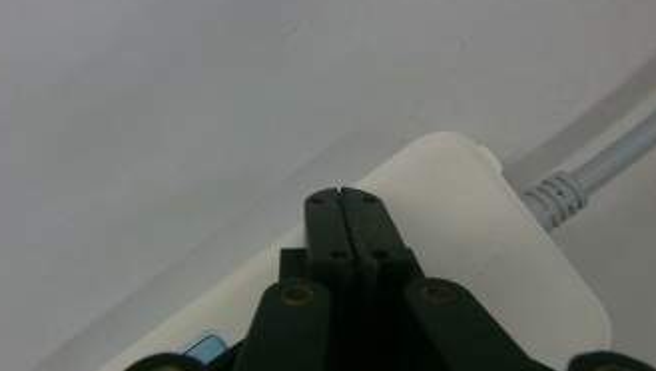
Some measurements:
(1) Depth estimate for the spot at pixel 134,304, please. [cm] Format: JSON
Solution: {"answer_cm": 14.3}
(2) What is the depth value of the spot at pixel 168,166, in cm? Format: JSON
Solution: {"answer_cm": 14.7}
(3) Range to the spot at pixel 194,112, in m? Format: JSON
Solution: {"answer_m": 0.148}
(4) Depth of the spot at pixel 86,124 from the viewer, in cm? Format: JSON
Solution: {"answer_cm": 14.9}
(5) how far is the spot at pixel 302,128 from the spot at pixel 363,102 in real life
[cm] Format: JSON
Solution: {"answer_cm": 2.2}
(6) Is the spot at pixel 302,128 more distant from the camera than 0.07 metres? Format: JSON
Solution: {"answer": true}
